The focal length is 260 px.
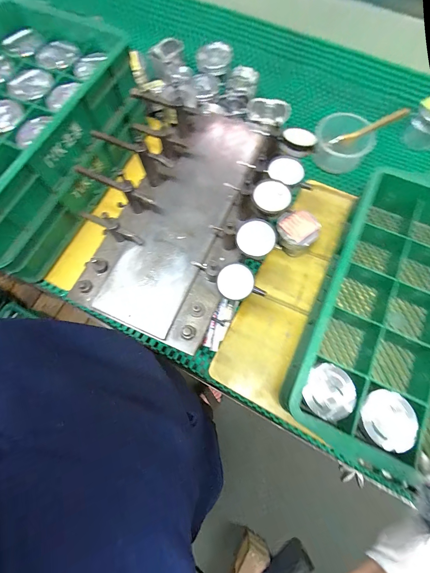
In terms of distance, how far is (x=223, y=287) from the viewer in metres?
0.367

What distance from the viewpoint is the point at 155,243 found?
1.363 ft

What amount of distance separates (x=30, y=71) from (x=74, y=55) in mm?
98

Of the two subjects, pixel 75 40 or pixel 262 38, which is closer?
pixel 75 40

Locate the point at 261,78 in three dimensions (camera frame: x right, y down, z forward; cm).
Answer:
(13.3, -59.2, 73.2)

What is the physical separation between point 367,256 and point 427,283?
127mm

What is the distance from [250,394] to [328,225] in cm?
40.4

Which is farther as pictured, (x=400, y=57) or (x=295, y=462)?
(x=295, y=462)

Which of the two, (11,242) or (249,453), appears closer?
(11,242)

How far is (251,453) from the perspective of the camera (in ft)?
4.001

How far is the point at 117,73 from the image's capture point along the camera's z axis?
0.481m

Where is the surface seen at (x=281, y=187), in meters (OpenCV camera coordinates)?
(0.095, -0.141, 0.368)

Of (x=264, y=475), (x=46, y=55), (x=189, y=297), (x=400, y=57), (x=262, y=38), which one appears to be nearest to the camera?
(x=189, y=297)

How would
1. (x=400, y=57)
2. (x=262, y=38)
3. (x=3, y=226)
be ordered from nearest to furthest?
(x=3, y=226)
(x=262, y=38)
(x=400, y=57)

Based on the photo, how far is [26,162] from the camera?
0.429 meters

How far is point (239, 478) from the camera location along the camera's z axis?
3.856 feet

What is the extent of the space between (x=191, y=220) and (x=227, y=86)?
464 millimetres

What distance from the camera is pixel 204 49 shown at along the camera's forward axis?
67.8 cm

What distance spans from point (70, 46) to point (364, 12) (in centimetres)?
97.5

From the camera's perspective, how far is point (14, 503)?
14.5 cm

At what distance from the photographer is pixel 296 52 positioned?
0.720 metres

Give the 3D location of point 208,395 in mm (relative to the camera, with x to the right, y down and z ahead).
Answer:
(-28, 483, 1143)

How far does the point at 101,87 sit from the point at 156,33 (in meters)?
0.674
